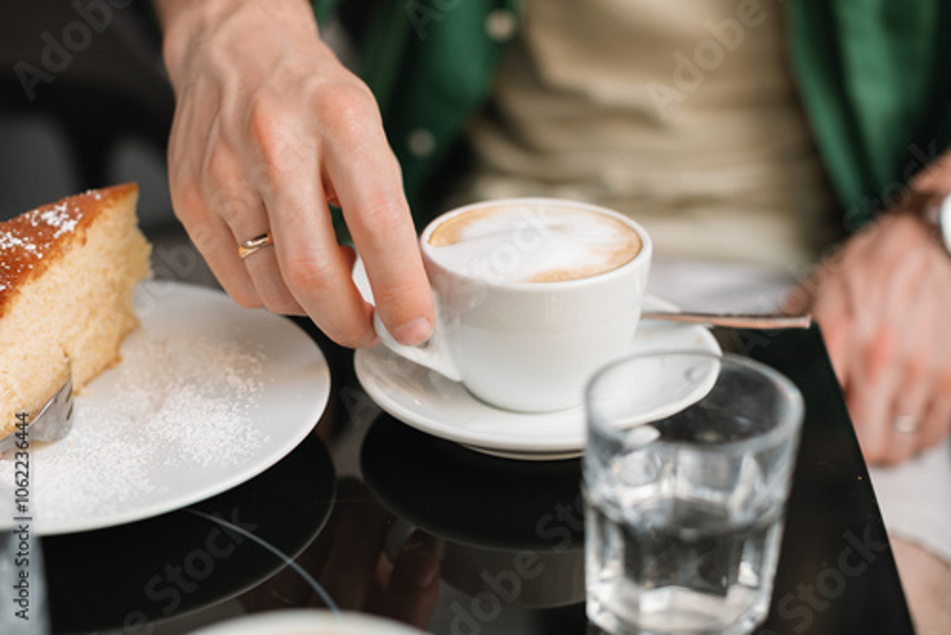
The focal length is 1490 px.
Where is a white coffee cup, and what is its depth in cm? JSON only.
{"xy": [524, 308], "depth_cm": 57.3}
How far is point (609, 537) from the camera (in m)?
0.50
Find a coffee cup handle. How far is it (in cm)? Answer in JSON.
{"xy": [421, 352], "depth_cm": 60.9}
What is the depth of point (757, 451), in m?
0.48
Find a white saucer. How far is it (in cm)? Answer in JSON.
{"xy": [495, 423], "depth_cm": 60.0}
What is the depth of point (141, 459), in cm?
56.3
